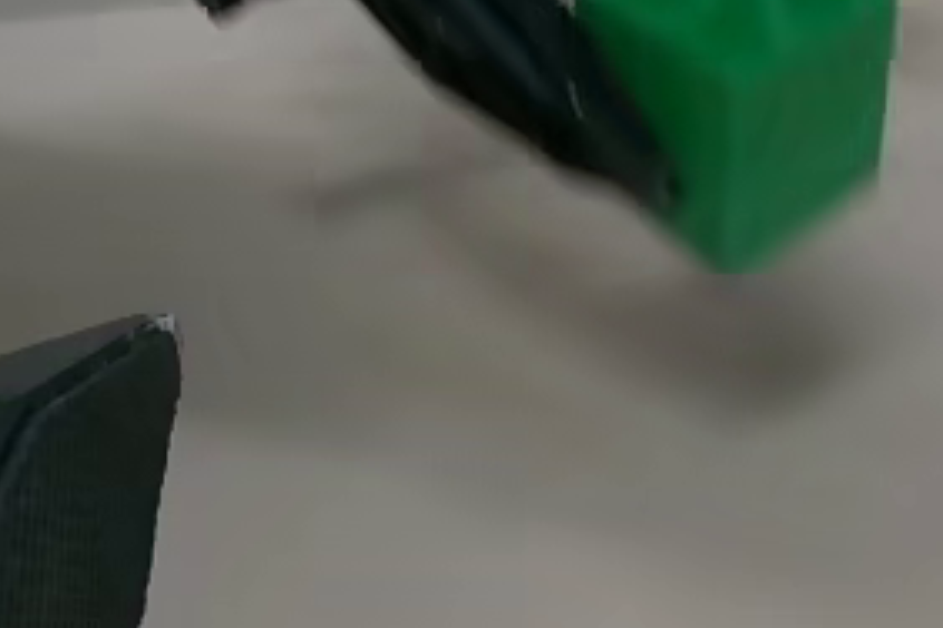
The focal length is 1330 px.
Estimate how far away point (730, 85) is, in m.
0.185
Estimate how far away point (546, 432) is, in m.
0.233
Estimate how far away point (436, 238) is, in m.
0.271
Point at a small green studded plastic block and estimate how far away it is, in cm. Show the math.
Pixel: (740, 21)
Edges: (646, 114), (895, 7)
Span in pixels = sqrt((895 - 646)**2 + (114 - 7)**2) = 271 px
Actual span ~ 4.1 cm
Depth = focal length * actual span / span in pixels = 1330 * 4.1 / 271 = 20.1 cm
